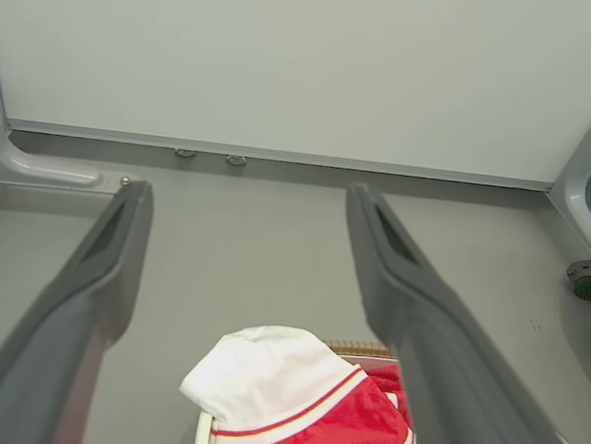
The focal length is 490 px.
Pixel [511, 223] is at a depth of 913 mm.
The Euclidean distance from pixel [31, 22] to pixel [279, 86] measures 362 mm.
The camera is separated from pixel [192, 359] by 590 mm.
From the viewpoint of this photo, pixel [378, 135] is 794 mm away.
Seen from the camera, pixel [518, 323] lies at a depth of 749 mm.
